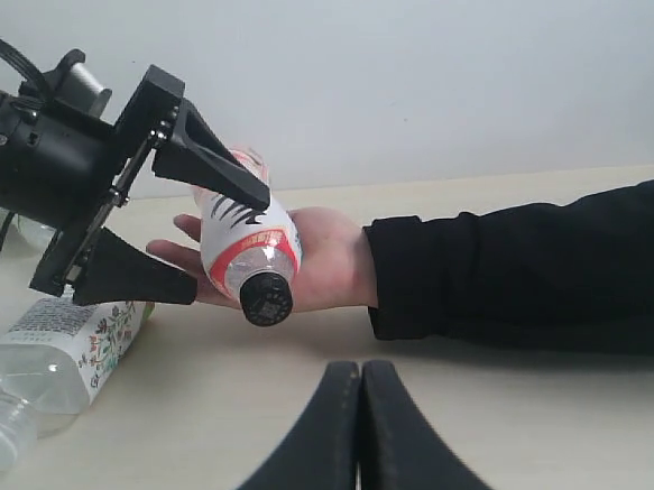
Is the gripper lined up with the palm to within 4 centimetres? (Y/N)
N.
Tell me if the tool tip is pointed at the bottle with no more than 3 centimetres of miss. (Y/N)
N.
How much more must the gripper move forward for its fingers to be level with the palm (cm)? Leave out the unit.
25
